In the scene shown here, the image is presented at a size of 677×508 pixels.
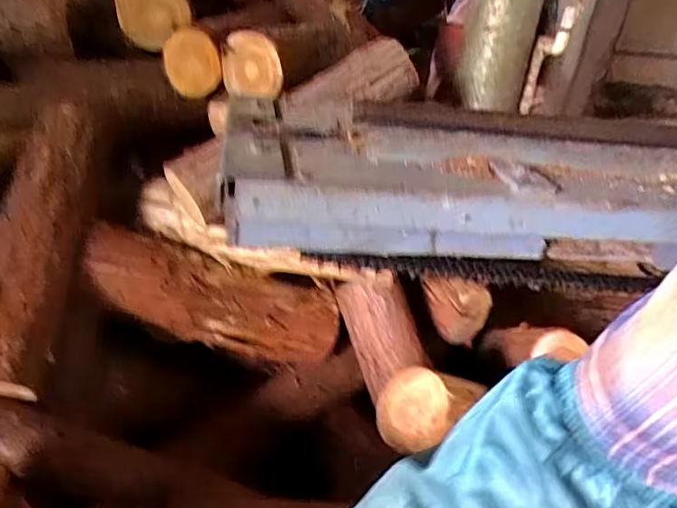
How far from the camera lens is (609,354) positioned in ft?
0.87

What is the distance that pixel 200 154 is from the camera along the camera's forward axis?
2.984 feet

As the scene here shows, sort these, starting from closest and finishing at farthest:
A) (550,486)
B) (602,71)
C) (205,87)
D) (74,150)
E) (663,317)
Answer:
(663,317) < (550,486) < (74,150) < (205,87) < (602,71)

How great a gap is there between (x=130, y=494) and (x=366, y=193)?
1.979 feet

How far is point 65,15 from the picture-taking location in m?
1.21

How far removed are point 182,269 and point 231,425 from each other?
319 mm

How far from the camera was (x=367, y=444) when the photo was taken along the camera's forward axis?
1.05 m

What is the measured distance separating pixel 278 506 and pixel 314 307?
395mm

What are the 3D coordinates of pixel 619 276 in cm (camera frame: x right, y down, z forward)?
(40.7, 3.4, 80.1)

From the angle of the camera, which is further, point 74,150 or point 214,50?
point 214,50

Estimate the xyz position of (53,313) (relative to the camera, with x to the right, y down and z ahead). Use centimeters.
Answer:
(-44.0, 9.3, 81.7)

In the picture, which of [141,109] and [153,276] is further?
[141,109]

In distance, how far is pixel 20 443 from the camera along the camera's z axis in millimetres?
749

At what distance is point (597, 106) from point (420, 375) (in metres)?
2.10

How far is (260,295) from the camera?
41.00 inches

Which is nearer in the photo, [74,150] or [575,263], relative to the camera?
[575,263]

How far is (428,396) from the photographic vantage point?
90.1 cm

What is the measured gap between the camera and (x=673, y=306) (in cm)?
23.8

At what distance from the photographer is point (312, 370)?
113.6cm

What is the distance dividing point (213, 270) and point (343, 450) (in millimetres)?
425

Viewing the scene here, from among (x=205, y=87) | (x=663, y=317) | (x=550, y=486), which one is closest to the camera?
(x=663, y=317)

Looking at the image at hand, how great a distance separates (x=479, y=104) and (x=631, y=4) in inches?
55.18

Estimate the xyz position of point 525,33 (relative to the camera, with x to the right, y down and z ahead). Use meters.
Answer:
(0.436, -0.515, 1.288)
